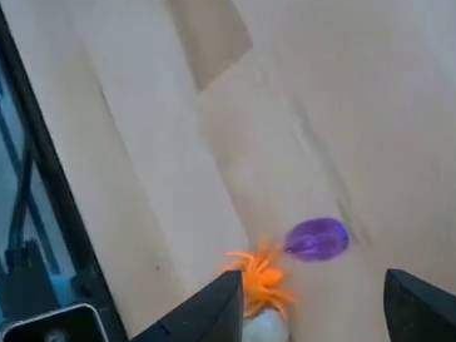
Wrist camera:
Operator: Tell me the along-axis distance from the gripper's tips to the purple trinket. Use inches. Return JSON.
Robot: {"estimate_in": 1.4}
